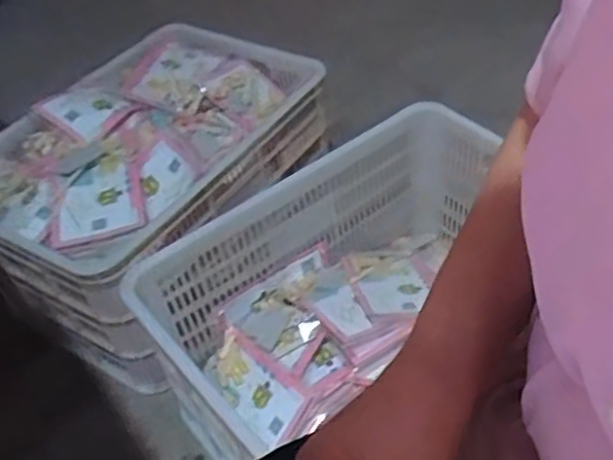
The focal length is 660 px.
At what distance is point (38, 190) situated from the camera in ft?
3.417

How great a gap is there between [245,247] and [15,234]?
12.91 inches

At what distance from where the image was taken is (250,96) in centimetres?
121.9

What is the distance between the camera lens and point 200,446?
3.459 ft

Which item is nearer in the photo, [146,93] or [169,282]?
[169,282]

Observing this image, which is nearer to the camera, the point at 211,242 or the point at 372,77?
the point at 211,242

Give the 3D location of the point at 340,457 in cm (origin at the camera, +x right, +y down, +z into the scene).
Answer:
(1.6, 10.3, 29.6)

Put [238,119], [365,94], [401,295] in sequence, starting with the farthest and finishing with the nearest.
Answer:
[365,94] > [238,119] > [401,295]

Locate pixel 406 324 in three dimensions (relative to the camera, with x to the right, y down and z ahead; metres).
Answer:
(0.154, 0.145, 0.995)

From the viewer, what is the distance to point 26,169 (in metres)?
1.068

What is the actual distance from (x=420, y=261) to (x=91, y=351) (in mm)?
585

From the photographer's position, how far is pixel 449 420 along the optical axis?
0.294m

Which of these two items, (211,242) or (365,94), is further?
(365,94)

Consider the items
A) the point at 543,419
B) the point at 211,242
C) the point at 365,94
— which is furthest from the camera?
the point at 365,94

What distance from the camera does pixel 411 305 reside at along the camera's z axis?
1037 millimetres

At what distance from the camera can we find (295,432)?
96.1 cm

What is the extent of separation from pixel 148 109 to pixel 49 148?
16.7 cm

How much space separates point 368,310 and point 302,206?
0.196 meters

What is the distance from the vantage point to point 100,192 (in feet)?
3.408

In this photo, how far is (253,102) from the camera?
121.7cm

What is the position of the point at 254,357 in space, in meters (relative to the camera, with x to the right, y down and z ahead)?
(-0.080, 0.198, 1.028)

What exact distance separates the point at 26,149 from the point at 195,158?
0.862 feet

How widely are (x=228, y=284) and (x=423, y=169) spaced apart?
425 millimetres
